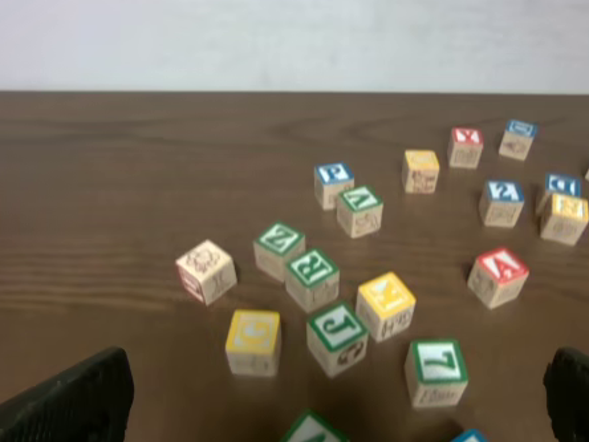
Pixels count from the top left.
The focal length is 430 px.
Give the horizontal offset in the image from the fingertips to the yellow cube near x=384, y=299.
Right 3.3 cm.

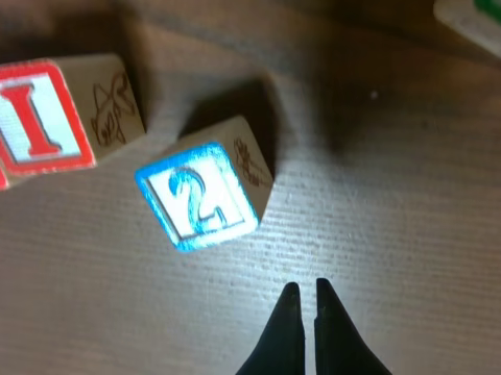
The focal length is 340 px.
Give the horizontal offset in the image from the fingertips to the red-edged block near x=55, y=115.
Left 6.6 cm.

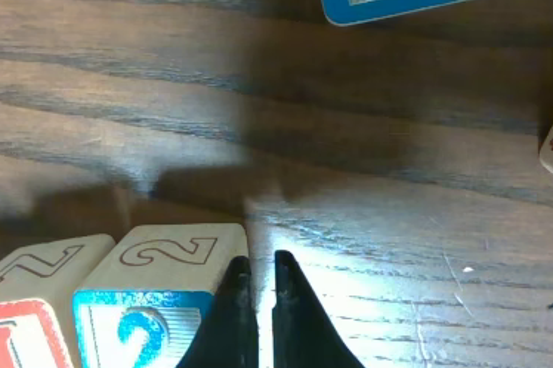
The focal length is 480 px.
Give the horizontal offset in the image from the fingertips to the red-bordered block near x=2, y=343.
Left 5.0 cm.

